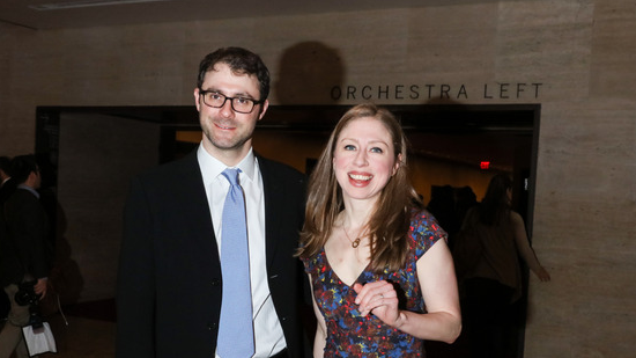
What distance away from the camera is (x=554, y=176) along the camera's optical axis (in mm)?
6627

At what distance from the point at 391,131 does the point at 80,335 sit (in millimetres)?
6298

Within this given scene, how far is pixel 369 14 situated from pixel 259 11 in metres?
1.08

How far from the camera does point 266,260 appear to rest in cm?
244

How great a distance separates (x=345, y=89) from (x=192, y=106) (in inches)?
68.5

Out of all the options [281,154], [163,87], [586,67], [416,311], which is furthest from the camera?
[281,154]

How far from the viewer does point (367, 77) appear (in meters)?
7.30

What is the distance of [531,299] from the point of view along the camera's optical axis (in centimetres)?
670

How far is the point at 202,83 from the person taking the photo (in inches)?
95.3

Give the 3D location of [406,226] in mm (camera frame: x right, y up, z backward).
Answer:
(255, -137, -2236)

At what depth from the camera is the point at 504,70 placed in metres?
6.76

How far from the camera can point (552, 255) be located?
664cm

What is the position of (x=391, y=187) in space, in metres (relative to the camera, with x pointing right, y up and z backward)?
(0.22, -0.02, -2.33)

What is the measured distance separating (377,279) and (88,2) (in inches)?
243

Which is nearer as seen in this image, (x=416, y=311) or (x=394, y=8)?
(x=416, y=311)

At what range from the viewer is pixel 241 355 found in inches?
91.7

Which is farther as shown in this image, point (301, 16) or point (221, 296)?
point (301, 16)

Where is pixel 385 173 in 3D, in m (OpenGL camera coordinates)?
(0.20, 0.02, -2.26)

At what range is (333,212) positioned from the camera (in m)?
2.43

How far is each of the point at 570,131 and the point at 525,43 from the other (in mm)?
852

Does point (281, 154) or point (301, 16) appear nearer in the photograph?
point (301, 16)

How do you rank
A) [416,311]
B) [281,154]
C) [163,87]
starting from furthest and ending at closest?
1. [281,154]
2. [163,87]
3. [416,311]

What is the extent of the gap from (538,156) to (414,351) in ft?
15.6
